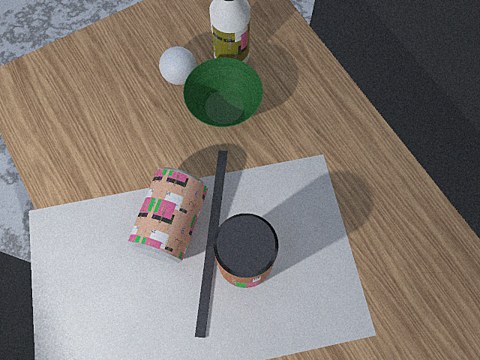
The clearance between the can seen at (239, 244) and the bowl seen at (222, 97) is 14.2 cm.
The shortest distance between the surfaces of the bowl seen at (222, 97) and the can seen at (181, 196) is 8.1 cm.
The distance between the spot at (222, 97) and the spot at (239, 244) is 27.2 cm.
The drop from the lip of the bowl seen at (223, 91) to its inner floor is 4.5 cm.
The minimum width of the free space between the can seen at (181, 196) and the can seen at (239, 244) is 3.9 cm.
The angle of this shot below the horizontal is 70°.
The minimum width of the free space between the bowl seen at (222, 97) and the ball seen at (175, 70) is 1.2 cm.
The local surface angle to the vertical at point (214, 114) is 89°.
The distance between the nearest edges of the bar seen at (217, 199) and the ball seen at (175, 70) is 11.8 cm.
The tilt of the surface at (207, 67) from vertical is 28°.
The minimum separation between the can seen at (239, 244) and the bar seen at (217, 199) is 0.5 cm.
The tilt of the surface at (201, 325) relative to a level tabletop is 0°.
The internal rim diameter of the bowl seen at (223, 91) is 11.3 cm.
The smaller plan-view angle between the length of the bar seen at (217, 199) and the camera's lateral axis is 84°.
